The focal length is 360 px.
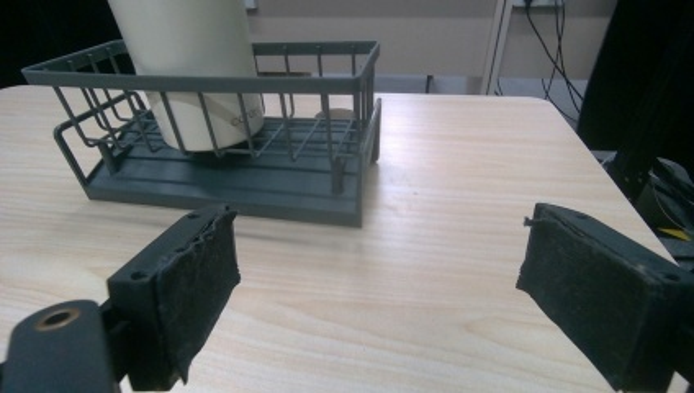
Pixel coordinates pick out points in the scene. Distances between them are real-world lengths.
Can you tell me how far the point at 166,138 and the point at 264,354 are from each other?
0.171 metres

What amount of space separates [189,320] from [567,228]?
87 millimetres

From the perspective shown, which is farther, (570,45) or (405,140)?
(570,45)

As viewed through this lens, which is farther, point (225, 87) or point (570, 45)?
point (570, 45)

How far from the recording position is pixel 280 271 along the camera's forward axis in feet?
0.727

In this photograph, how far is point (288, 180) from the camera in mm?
261

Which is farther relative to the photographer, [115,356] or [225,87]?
[225,87]

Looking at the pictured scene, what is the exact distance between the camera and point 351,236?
0.242 meters

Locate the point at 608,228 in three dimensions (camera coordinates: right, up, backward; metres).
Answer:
(0.060, -0.007, -0.081)

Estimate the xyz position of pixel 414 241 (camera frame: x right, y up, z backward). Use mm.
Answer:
(46, -29, -237)

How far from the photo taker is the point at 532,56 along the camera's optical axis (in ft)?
4.598

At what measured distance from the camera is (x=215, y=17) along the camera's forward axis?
21.2cm

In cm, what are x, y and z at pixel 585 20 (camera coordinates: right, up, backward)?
(87.3, 64.5, -128.3)

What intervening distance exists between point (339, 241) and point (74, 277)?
0.173 m

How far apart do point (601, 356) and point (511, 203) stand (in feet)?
0.687

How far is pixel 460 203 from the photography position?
0.269m

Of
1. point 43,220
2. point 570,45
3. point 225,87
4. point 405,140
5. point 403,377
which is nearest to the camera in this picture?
point 403,377

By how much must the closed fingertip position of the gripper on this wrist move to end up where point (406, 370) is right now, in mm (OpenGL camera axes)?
(20, -73, -53)

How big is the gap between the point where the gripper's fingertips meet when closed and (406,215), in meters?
0.151

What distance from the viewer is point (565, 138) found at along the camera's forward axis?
351 mm

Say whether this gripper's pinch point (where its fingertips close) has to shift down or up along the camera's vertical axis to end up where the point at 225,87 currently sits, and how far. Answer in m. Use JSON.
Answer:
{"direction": "up", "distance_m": 0.073}

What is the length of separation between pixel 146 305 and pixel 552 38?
1.645m

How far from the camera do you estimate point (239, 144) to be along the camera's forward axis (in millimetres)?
280

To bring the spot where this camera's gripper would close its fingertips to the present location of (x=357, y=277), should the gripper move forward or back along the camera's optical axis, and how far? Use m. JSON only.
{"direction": "forward", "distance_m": 0.102}

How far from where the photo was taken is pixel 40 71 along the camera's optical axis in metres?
0.233

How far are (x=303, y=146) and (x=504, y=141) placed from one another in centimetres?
20.2

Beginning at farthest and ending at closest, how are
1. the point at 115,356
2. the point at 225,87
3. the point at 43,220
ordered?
the point at 43,220 → the point at 225,87 → the point at 115,356
